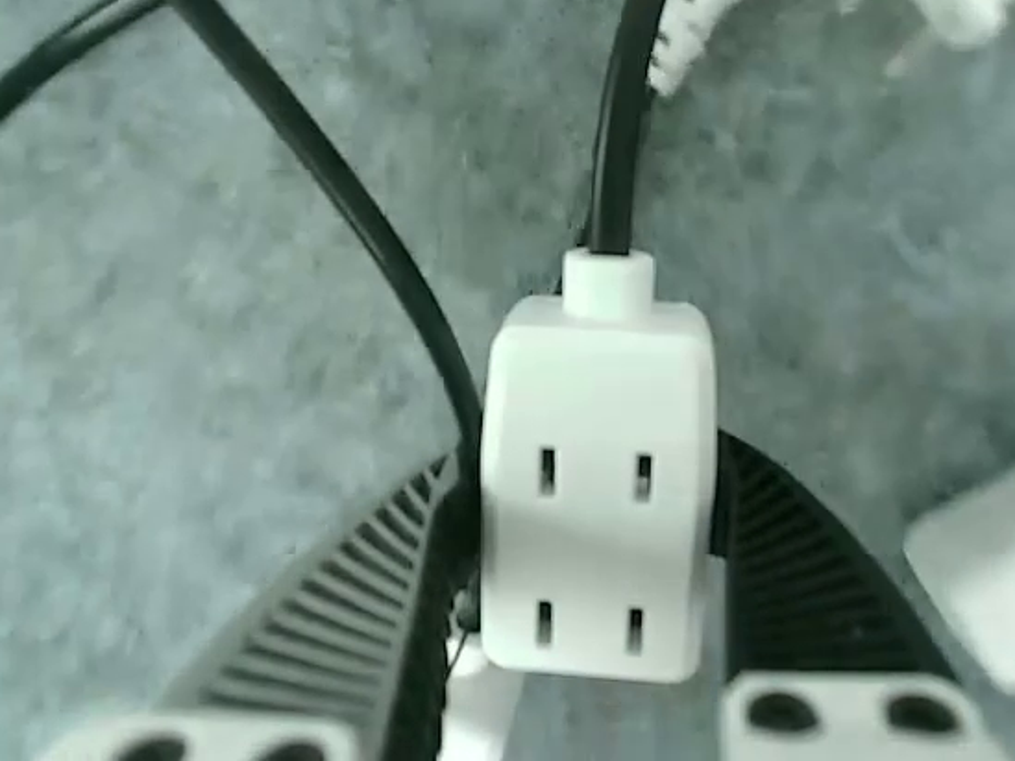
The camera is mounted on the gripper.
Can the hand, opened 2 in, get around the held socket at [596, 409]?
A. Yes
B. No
A
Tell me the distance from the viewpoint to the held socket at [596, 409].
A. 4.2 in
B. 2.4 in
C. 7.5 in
A
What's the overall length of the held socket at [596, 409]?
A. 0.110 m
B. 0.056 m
B
